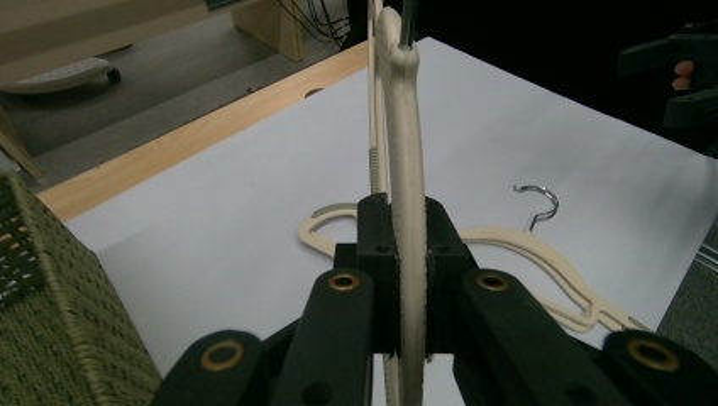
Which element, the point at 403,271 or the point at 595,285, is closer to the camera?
the point at 403,271

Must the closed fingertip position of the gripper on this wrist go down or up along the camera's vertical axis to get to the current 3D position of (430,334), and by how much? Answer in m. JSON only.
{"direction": "down", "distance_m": 0.021}

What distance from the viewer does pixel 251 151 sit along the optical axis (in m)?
0.477

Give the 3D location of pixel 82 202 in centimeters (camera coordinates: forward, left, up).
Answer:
(44.0, 33.4, 0.1)

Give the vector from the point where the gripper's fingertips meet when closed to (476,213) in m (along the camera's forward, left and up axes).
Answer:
(0.297, -0.121, -0.004)

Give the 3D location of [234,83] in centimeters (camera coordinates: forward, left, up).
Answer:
(165.3, 56.3, 54.0)

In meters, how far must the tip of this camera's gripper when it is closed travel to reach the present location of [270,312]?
0.258

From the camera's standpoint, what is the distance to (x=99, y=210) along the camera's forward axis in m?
0.413

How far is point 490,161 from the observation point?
0.465 metres

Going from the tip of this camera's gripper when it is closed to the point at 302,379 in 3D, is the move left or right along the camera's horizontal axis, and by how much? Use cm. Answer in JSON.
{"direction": "left", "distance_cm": 1.7}

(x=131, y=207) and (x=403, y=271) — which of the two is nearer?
(x=403, y=271)

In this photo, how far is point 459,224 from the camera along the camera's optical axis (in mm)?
401

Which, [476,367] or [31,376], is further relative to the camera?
[31,376]

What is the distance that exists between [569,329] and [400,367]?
312mm

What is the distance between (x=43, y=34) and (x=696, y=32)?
4.950 feet

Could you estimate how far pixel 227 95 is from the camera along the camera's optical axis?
1597mm

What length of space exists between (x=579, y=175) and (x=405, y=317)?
1.504 ft

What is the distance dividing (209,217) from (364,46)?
0.458 m

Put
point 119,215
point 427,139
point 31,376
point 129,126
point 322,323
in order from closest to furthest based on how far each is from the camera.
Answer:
point 322,323, point 31,376, point 119,215, point 427,139, point 129,126

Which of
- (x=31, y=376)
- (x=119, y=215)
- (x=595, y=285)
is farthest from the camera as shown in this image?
(x=119, y=215)

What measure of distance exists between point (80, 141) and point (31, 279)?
1346 mm

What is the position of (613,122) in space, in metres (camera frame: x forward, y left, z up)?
(0.514, -0.359, 0.114)

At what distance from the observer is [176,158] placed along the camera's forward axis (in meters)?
0.495

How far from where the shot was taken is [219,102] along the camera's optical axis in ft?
5.120

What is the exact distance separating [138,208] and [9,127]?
1417mm

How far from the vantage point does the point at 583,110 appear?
532 mm

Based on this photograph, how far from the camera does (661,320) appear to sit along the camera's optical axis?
0.330m
